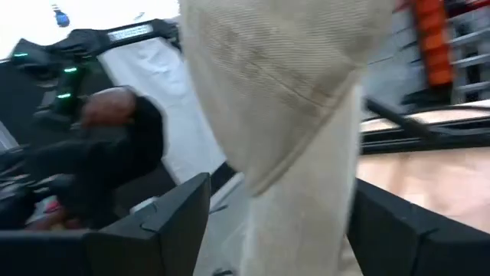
up or down, end-effector frame, gripper line to the tan fabric @ (276,52), how far
No need to be exact. Answer: up by 54 mm
